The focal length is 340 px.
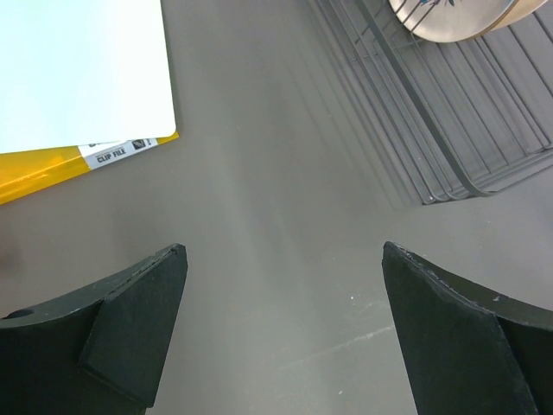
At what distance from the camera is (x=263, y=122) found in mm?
387

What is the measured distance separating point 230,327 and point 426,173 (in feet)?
0.943

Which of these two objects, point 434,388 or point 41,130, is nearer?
point 434,388

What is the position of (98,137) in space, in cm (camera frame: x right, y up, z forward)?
(-18.1, 7.0, 33.3)

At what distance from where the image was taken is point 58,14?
0.369m

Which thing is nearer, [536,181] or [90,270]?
[90,270]

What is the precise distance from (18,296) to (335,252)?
30.7cm

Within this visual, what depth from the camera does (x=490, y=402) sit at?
0.073 metres

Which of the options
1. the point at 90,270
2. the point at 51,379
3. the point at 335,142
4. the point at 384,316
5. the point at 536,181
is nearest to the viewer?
the point at 51,379

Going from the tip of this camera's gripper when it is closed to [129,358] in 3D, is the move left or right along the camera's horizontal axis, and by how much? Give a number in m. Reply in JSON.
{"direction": "left", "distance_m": 0.044}

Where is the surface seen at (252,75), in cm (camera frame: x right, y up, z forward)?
(-3.3, 15.7, 39.8)

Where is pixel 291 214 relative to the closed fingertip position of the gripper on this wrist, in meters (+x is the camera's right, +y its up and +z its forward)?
(0.011, 0.012, 0.218)

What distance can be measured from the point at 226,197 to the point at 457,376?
29.9 centimetres

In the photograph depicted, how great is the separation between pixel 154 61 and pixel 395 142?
0.966 ft

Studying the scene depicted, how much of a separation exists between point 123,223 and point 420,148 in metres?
0.350

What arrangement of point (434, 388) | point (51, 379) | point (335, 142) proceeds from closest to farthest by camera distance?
1. point (51, 379)
2. point (434, 388)
3. point (335, 142)

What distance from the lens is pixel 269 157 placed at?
378 mm

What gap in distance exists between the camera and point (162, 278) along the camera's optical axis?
0.395ft

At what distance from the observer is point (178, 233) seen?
1.123ft

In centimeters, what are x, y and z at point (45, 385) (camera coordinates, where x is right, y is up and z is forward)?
(-4.6, -3.4, 6.5)

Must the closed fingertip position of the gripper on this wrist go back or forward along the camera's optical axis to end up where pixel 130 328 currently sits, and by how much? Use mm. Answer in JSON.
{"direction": "back", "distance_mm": 53}

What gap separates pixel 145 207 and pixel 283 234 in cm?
14.5

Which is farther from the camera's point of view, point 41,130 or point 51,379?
point 41,130

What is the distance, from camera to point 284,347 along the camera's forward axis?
0.335 metres

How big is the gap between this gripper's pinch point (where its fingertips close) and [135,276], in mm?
65

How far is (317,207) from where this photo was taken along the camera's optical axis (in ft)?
1.227

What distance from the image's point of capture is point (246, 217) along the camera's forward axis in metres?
0.358
